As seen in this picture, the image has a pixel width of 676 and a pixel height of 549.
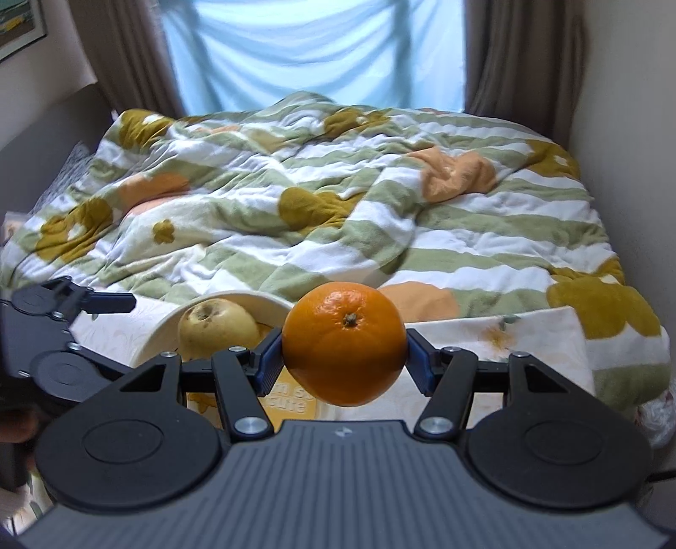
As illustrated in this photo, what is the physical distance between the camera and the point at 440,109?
123.0cm

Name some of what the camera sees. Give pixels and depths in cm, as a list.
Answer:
- apple (218, 327): 22.9 cm
- bowl (156, 338): 26.1 cm

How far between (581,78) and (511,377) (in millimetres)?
1214

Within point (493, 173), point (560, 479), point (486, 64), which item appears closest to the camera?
point (560, 479)

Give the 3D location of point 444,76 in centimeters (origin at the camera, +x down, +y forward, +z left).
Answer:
(-77.4, 112.1, -43.4)

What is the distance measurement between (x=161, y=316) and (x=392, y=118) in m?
0.872

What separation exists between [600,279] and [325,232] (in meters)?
0.498

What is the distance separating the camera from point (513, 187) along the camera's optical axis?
2.206 ft

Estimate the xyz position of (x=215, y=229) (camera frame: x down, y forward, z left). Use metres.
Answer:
(-0.068, 0.672, 0.286)

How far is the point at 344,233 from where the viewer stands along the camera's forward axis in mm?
535

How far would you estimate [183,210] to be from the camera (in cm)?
68.3

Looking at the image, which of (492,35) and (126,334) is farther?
(492,35)

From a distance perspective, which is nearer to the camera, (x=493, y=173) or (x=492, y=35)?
(x=493, y=173)

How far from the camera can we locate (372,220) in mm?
567

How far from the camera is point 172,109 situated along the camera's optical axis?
120.1 centimetres

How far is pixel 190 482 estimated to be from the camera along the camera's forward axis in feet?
0.123

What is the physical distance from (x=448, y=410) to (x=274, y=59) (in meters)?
1.464

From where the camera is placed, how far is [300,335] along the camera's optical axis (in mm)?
115
